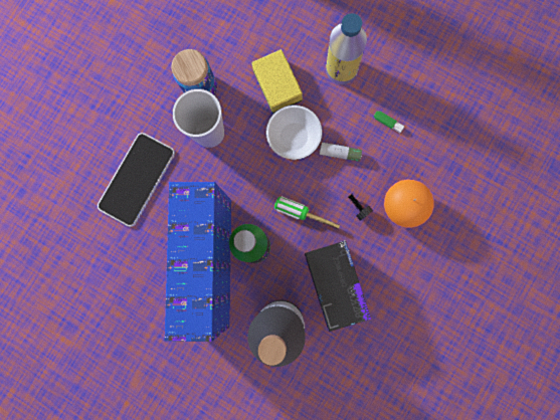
Prompt: How far is the jar at pixel (193,71) from where the picture was taken?
Response: It's roughly 31.3 in from the lens.

Prompt: Is distance camera to the bottle at pixel (277,331) smaller than 45 in?
Response: Yep.

Prompt: Which of these two is further from the camera: the box at pixel (197,262), the surface at (280,56)?
Response: It would be the surface at (280,56).

